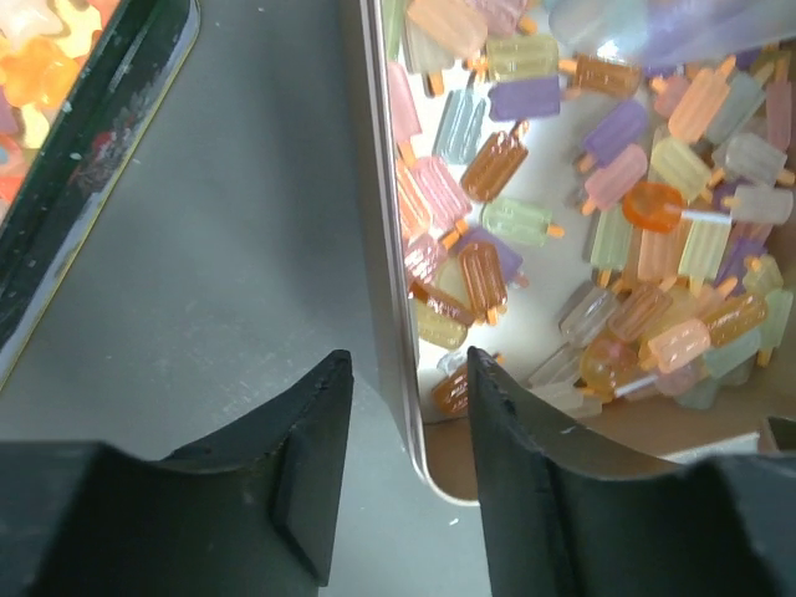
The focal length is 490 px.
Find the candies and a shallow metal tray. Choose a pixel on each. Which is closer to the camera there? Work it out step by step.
Candies: at (621, 188), depth ≈ 20.0 cm
Shallow metal tray: at (388, 248), depth ≈ 13.0 cm
Comparison: 13.0 < 20.0
Closer to the camera: shallow metal tray
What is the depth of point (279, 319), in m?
0.186
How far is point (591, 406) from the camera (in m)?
0.205
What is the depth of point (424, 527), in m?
0.228
